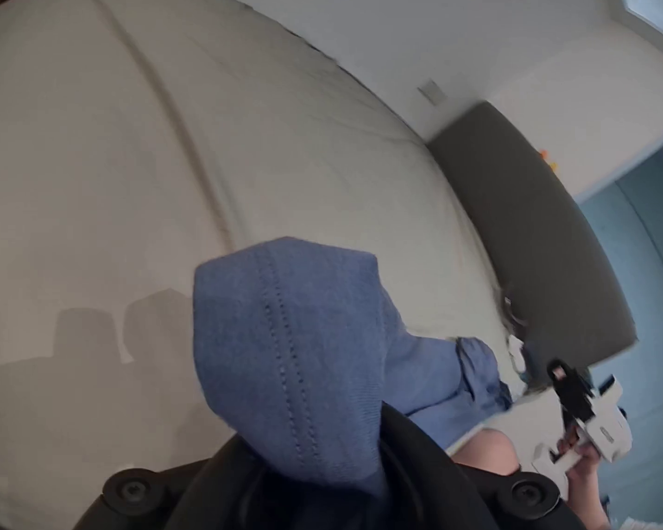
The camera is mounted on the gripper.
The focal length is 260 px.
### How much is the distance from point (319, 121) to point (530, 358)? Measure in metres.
about 1.123 m

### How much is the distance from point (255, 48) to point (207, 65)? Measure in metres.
about 0.312 m

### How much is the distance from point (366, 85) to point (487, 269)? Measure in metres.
about 1.109 m

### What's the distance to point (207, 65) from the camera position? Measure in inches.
about 14.9 in

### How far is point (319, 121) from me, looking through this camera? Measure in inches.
about 22.3 in

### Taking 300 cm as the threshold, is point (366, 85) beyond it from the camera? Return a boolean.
false

